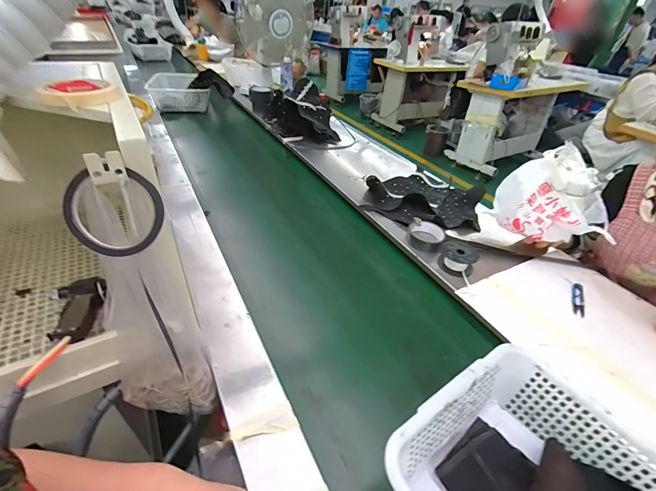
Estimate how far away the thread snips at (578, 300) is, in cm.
68.8
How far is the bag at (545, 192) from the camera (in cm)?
74.8
